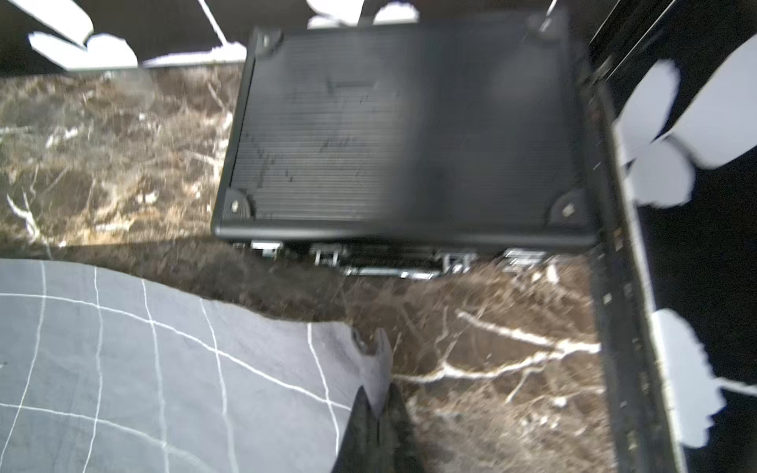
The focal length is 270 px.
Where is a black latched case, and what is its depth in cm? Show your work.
Location: (408, 133)
Endpoints: (232, 130), (586, 130)
Span in pixels = 586 - 232 = 354 px
Physical span ≈ 30.2 cm
Depth = focal length * physical span / span in pixels = 270 * 30.2 / 354 = 23.0 cm
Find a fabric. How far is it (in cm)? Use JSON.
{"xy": [90, 401], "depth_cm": 23.5}
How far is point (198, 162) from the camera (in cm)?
31.5
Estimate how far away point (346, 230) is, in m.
0.211
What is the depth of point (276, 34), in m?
0.267
